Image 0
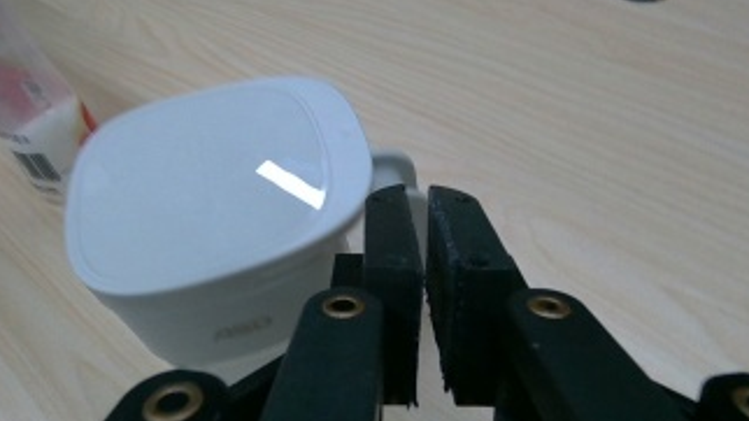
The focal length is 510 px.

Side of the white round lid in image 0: left.
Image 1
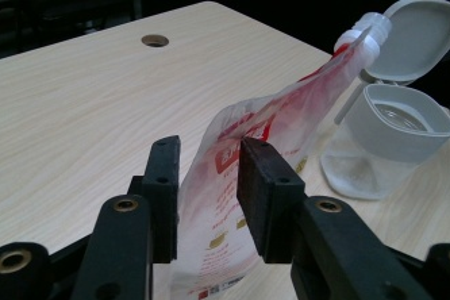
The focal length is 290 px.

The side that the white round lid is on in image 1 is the right.
